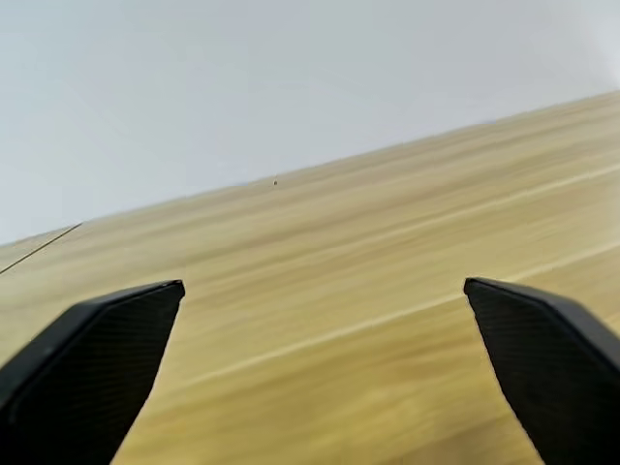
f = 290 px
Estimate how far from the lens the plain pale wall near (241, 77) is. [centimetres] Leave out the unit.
47.5
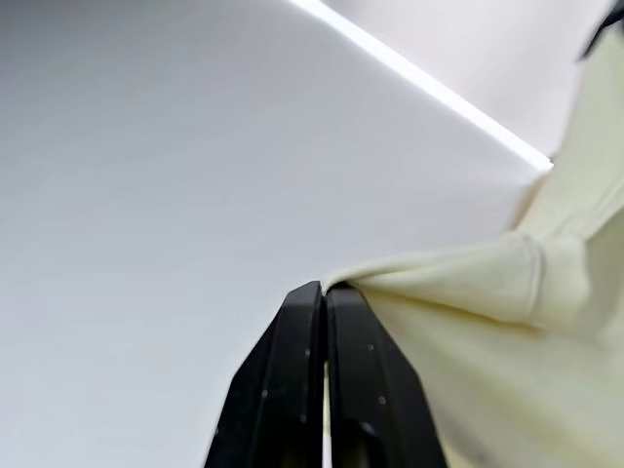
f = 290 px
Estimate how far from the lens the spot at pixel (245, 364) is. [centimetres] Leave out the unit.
6.4
